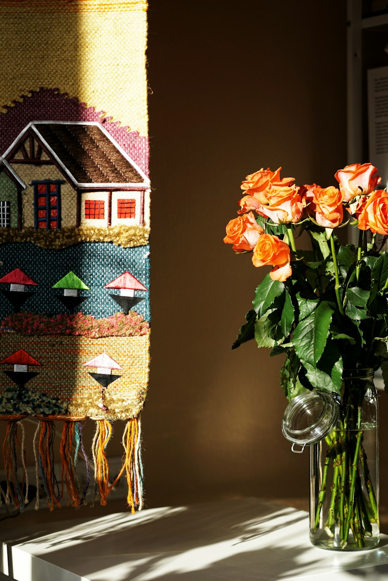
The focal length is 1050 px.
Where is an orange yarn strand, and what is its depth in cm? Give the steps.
Position in the image: (101, 460)
Edge pixels: (101, 503), (102, 419)
Size in the image = √((102 - 101)² + (503 - 419)²) = 84 px
Physical size ≈ 12.8 cm
Distance = focal length × physical size / size in the image = 1050 × 12.8 / 84 = 160.0 cm
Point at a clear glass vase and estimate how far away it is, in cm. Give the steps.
Position in the image: (348, 471)
Edge pixels: (338, 548), (361, 369)
Size in the image = √((361 - 338)² + (548 - 369)²) = 180 px
Physical size ≈ 26.8 cm
Distance = focal length × physical size / size in the image = 1050 × 26.8 / 180 = 156.3 cm
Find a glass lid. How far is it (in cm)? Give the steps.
Position in the image: (310, 417)
Edge pixels: (284, 437), (337, 396)
Size in the image = √((337 - 284)² + (437 - 396)²) = 67 px
Physical size ≈ 9.7 cm
Distance = focal length × physical size / size in the image = 1050 × 9.7 / 67 = 152.0 cm
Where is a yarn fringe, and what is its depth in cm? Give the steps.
Position in the image: (132, 464)
Edge pixels: (132, 419), (133, 512)
Size in the image = √((133 - 132)² + (512 - 419)²) = 93 px
Physical size ≈ 14.3 cm
Distance = focal length × physical size / size in the image = 1050 × 14.3 / 93 = 161.5 cm
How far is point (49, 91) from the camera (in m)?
1.607
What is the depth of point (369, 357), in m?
1.565
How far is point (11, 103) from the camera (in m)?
1.606
